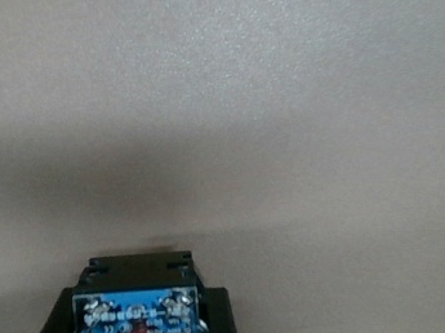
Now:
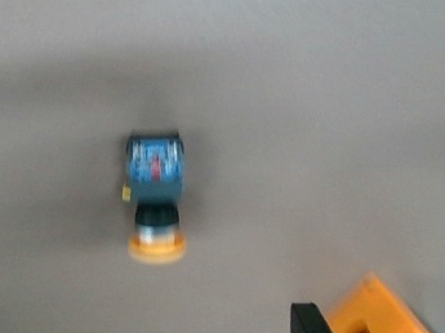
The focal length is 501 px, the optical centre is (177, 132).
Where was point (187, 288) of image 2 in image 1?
out of view
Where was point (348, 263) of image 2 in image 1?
out of view
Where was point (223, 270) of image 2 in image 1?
out of view
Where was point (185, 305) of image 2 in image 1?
out of view
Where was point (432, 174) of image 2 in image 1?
out of view
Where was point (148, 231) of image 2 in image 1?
out of view
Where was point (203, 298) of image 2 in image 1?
out of view
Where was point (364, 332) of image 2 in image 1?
out of view
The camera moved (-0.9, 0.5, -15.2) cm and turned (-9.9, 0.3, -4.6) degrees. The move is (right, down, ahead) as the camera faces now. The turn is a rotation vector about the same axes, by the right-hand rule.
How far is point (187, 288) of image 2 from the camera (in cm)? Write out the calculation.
Same point in image 1: out of view, so can't triangulate
Depth by eye: about 35.2 cm
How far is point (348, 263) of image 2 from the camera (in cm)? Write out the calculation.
Same point in image 1: out of view, so can't triangulate
Depth by eye: about 35.2 cm
